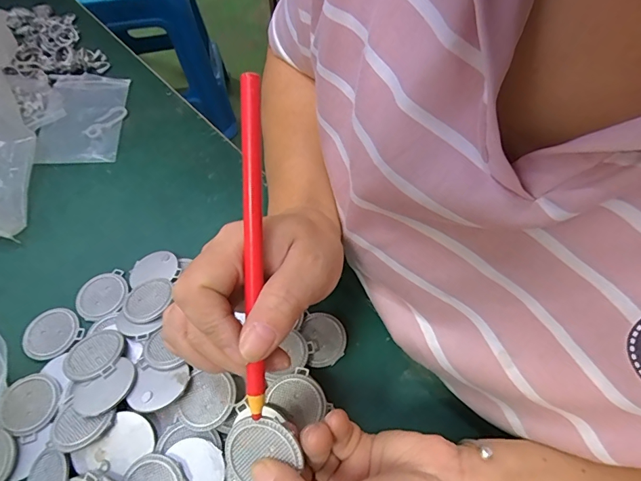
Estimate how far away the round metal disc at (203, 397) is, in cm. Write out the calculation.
Edges: (205, 371), (205, 431)
True size across the line of sight ≈ 3.9 cm
Size in the image = 431 - 371 = 60 px
Focal length ≈ 410 px
Distance from the camera = focal length · true size / size in the image = 410 · 3.9 / 60 = 26.6 cm
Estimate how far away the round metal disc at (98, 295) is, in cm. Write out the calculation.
Edges: (75, 309), (127, 283)
True size across the line of sight ≈ 4.7 cm
Size in the image = √((127 - 75)² + (309 - 283)²) = 58 px
Distance from the camera = focal length · true size / size in the image = 410 · 4.7 / 58 = 33.2 cm
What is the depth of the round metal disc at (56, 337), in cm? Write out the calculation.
Edges: (22, 348), (79, 319)
True size across the line of sight ≈ 5.0 cm
Size in the image = √((79 - 22)² + (348 - 319)²) = 64 px
Distance from the camera = focal length · true size / size in the image = 410 · 5.0 / 64 = 32.0 cm
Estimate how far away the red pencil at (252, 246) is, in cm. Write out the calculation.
Edges: (249, 72), (256, 420)
True size across the line of sight ≈ 16.4 cm
Size in the image = √((256 - 249)² + (420 - 72)²) = 348 px
Distance from the camera = focal length · true size / size in the image = 410 · 16.4 / 348 = 19.3 cm
